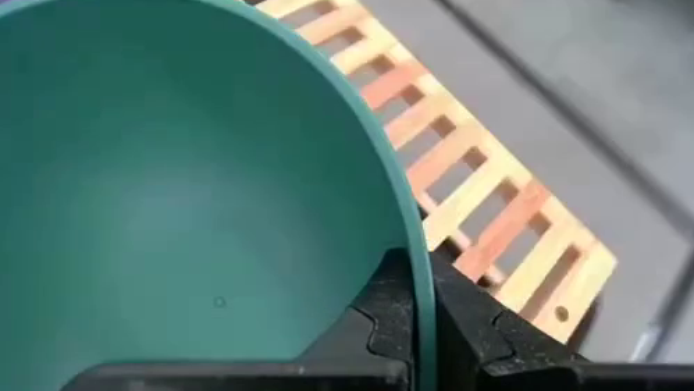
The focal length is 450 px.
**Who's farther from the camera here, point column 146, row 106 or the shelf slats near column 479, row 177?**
shelf slats near column 479, row 177

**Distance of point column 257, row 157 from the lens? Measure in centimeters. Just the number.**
14

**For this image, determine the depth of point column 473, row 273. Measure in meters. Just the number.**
0.23

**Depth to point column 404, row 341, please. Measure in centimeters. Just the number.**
6

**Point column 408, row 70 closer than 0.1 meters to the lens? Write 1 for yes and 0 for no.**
0

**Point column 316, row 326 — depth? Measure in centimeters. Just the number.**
14

